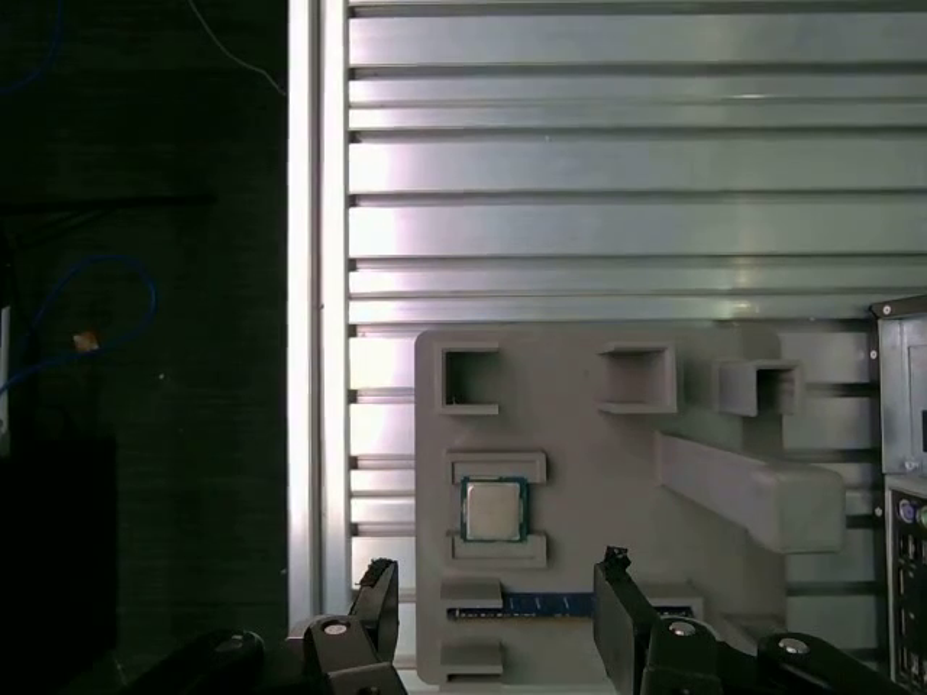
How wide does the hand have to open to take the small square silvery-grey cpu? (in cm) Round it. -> 4
